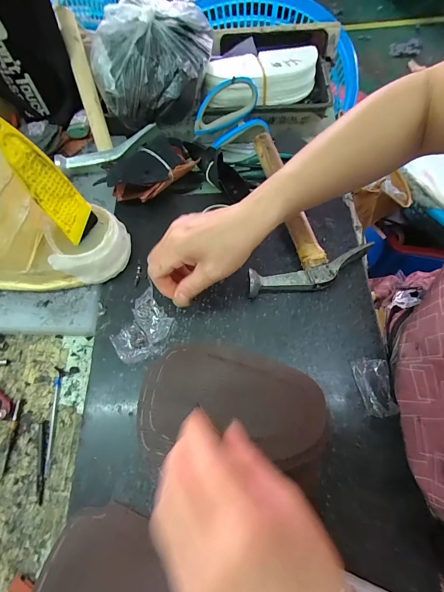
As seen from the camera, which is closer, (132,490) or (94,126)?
(132,490)

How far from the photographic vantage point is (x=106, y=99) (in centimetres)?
41.6

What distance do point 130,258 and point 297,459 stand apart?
27.9 cm

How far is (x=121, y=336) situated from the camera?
12.53 inches

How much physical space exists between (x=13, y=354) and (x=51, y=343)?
0.04 m

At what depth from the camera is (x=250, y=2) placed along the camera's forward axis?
2.276 feet

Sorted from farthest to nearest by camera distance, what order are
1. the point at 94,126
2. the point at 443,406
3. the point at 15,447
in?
the point at 94,126 → the point at 15,447 → the point at 443,406

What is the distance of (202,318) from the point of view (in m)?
0.33

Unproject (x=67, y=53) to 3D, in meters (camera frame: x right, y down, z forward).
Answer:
(-0.211, -0.328, 0.427)

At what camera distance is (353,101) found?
0.64 meters

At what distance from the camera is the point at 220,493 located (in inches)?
5.55

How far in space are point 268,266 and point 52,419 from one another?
0.29m

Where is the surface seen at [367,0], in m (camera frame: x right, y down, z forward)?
(0.775, -1.571, 1.694)

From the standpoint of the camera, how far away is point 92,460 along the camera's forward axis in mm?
278

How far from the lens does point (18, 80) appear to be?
42.3 cm

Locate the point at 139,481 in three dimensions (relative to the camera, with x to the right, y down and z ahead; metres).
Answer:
(-0.074, 0.167, 0.266)

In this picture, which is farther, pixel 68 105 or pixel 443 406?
pixel 68 105

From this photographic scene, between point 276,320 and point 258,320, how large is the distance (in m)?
0.02

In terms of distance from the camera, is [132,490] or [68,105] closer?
[132,490]

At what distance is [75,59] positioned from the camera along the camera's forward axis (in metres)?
0.43

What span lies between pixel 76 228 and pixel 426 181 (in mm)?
576

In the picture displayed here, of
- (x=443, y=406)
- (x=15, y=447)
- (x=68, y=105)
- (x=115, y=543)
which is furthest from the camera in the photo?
(x=68, y=105)

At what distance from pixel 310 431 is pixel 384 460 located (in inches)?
2.82
